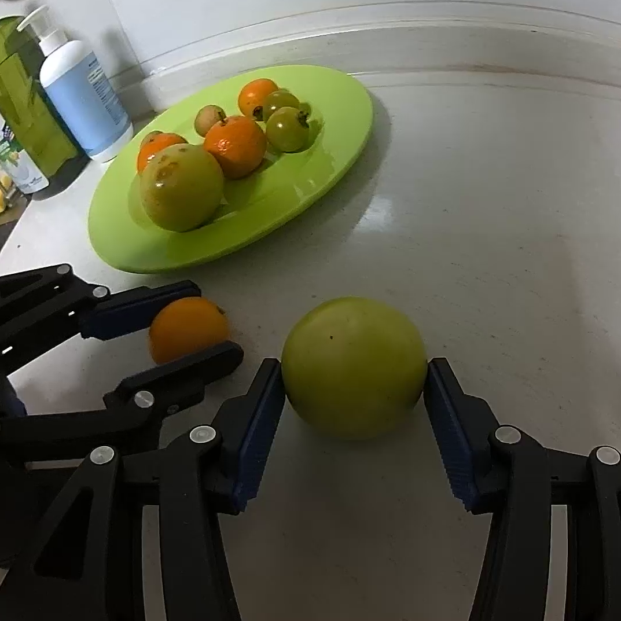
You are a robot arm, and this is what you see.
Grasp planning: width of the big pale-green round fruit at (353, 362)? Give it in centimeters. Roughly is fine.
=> Somewhere near 4 cm.
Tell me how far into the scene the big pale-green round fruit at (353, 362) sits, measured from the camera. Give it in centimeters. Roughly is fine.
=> I'd say 10 cm.
